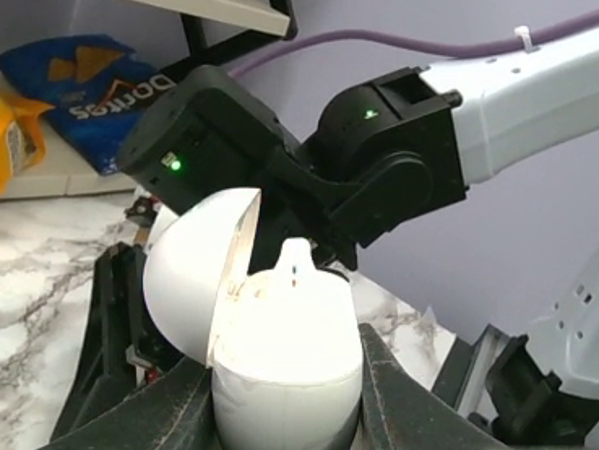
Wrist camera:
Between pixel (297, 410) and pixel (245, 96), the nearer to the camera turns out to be pixel (297, 410).
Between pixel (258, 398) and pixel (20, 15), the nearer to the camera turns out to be pixel (258, 398).
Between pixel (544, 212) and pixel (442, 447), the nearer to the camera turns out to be pixel (442, 447).
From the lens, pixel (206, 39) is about 869 mm away.
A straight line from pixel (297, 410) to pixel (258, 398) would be 6 mm long.
